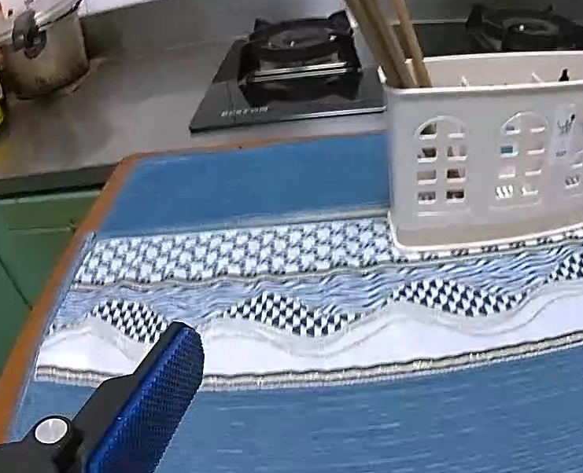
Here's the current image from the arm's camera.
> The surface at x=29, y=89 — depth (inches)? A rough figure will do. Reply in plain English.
Measured from the camera, the surface at x=29, y=89 is 36 inches away.
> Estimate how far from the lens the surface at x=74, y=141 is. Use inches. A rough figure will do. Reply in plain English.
In camera coordinates, the surface at x=74, y=141 has a depth of 29 inches.
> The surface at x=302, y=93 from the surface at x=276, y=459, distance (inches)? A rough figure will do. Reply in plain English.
Straight-line distance, the surface at x=302, y=93 to the surface at x=276, y=459: 23 inches.
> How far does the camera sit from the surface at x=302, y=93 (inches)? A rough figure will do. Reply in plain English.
The estimated depth of the surface at x=302, y=93 from the camera is 28 inches.
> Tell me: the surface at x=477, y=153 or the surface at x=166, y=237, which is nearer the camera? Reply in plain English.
Measured from the camera, the closer of the surface at x=477, y=153 and the surface at x=166, y=237 is the surface at x=477, y=153.
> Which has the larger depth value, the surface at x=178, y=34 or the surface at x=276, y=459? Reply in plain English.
Between the surface at x=178, y=34 and the surface at x=276, y=459, the more distant from the lens is the surface at x=178, y=34.
